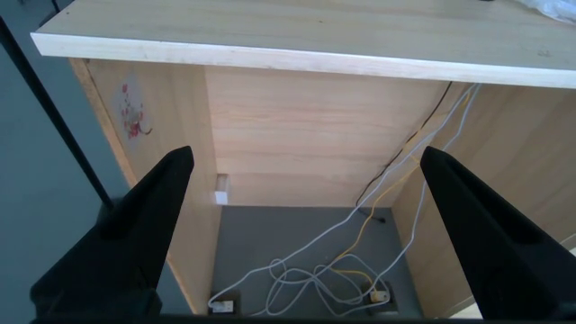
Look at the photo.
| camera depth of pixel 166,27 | 25.1 cm |
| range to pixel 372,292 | 115.6 cm |
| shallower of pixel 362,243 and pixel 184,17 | Pixel 184,17 |
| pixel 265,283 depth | 114.4 cm |
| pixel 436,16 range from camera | 35.1 cm |
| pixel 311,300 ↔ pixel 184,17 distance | 107.1 cm |
